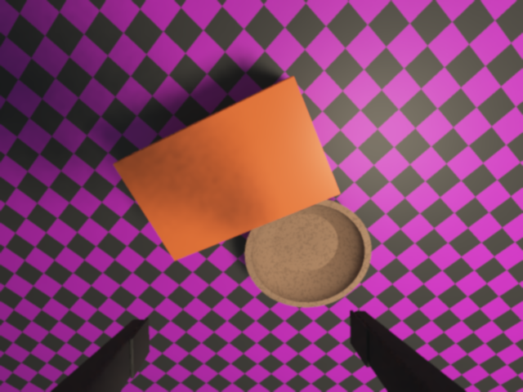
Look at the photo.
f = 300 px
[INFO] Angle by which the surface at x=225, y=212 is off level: 0 deg
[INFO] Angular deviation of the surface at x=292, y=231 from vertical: 90 deg
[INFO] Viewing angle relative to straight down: 20 deg
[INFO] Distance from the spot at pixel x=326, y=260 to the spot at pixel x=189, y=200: 5 in
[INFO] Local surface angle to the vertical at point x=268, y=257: 49 deg
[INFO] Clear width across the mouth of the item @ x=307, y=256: 3 in
